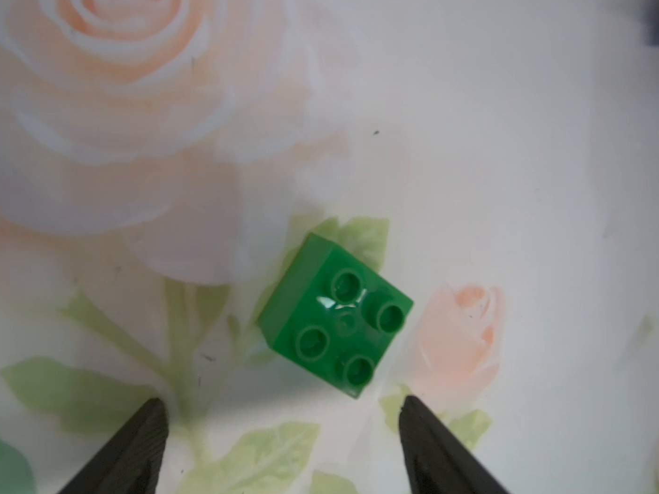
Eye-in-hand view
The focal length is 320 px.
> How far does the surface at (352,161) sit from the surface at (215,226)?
About 48 millimeters.
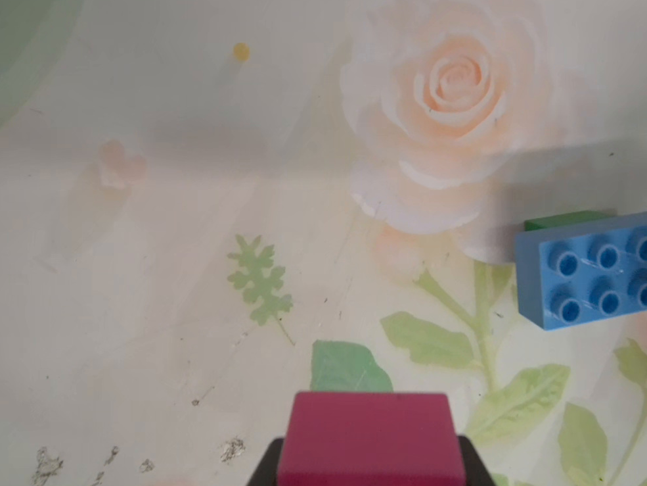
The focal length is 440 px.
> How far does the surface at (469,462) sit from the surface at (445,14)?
About 157 millimeters.
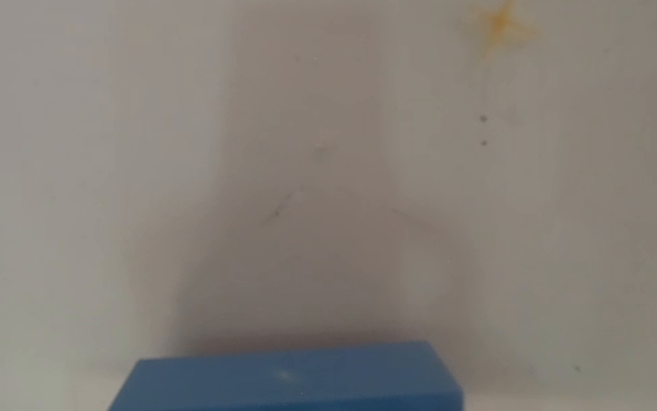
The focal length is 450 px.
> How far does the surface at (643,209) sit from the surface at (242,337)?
About 100 millimeters.
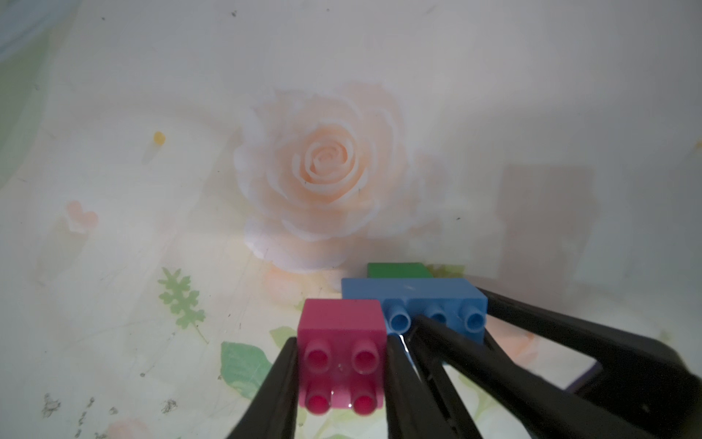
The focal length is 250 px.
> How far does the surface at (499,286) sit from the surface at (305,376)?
About 129 millimeters.
